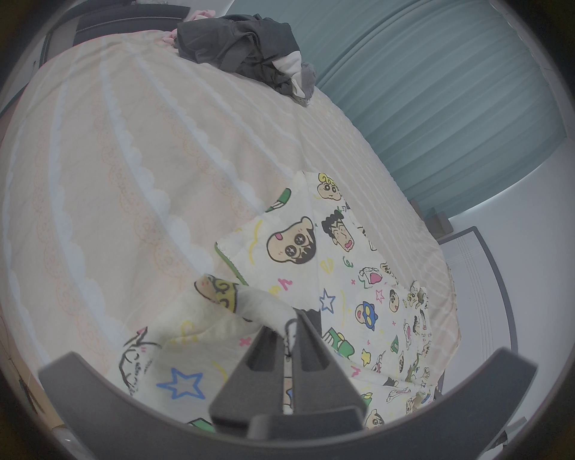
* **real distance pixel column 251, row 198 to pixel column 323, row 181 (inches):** 5.0
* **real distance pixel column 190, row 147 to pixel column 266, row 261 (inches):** 5.5
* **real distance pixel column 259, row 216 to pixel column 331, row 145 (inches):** 13.7
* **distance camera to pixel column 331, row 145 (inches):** 14.9
